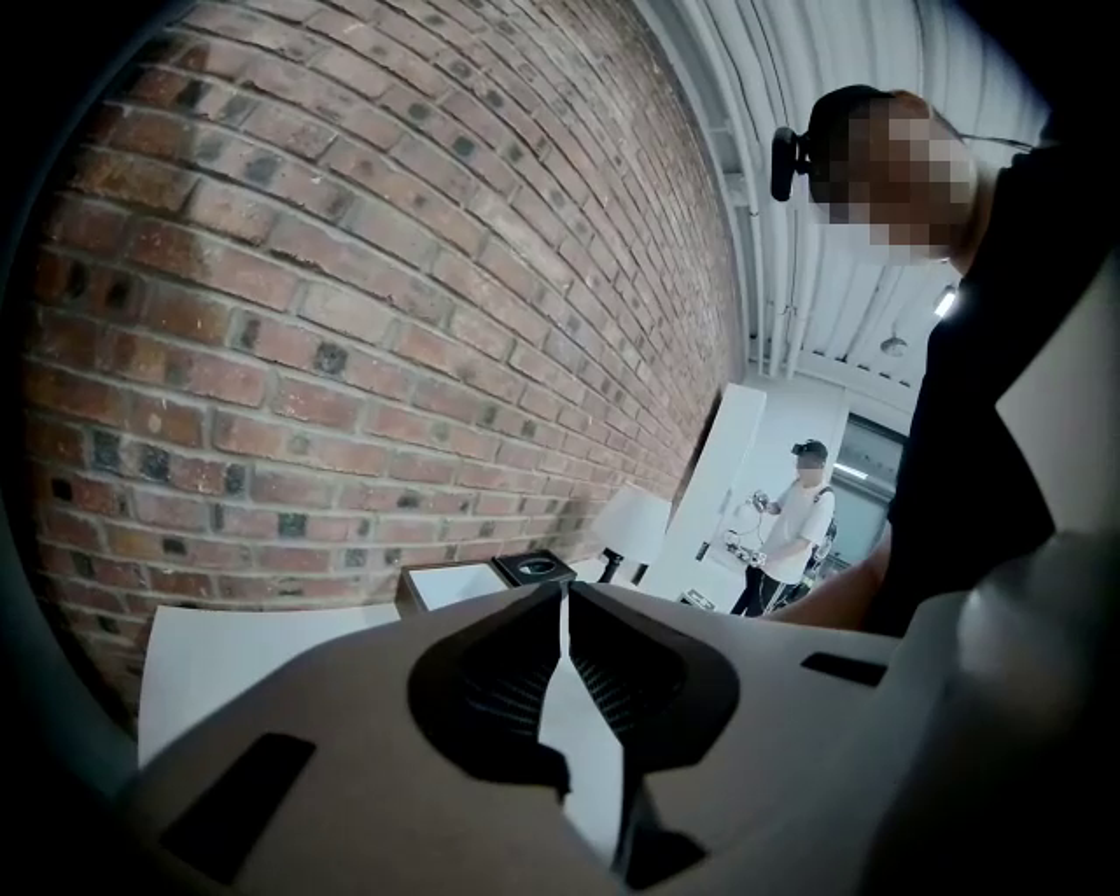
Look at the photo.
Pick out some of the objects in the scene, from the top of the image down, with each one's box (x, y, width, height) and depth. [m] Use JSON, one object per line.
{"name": "white table lamp", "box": [592, 483, 78, 100], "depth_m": 0.659}
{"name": "black square box", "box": [494, 550, 82, 36], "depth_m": 0.624}

